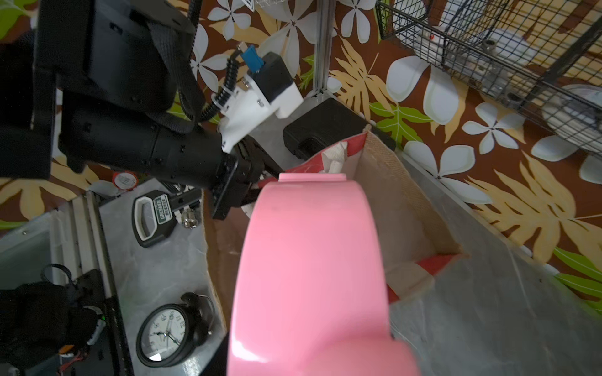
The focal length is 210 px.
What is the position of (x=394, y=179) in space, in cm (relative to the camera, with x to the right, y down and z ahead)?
(12.4, -1.0, 27.5)

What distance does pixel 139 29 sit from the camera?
12.1cm

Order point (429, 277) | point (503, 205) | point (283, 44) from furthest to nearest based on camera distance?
point (283, 44)
point (503, 205)
point (429, 277)

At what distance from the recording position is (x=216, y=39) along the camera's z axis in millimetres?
477

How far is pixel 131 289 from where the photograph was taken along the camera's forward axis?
41.5 cm

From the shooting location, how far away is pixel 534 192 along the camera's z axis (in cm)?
40.2

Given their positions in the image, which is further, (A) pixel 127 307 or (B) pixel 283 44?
(B) pixel 283 44

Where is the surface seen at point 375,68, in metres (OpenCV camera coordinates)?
(0.202, -0.294, 0.561)

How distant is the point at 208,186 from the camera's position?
20.5cm

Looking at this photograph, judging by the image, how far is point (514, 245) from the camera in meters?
0.466

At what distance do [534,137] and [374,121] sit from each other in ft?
1.164

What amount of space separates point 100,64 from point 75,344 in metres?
0.441

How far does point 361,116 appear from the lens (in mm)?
686

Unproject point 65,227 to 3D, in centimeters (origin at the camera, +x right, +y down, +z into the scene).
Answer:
(-53.2, 8.5, 47.8)

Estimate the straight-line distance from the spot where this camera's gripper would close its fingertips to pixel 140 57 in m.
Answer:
0.162

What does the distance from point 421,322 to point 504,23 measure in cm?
48.3

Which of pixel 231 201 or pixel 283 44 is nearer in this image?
pixel 231 201

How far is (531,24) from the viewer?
30.6 centimetres

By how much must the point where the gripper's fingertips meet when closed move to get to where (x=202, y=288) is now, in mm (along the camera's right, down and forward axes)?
(-193, 136, 321)

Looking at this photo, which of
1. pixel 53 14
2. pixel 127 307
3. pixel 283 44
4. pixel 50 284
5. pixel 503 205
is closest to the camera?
pixel 53 14

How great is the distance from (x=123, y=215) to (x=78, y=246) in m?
0.098

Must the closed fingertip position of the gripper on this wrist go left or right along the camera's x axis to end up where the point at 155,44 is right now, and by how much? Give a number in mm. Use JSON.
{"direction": "left", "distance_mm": 88}

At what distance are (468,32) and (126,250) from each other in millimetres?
772

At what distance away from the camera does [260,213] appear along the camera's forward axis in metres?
0.072

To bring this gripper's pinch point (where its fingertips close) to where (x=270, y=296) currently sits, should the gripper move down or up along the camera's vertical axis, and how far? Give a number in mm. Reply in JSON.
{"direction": "up", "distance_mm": 22}

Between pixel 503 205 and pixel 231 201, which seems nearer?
pixel 231 201

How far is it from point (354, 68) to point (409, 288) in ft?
1.956
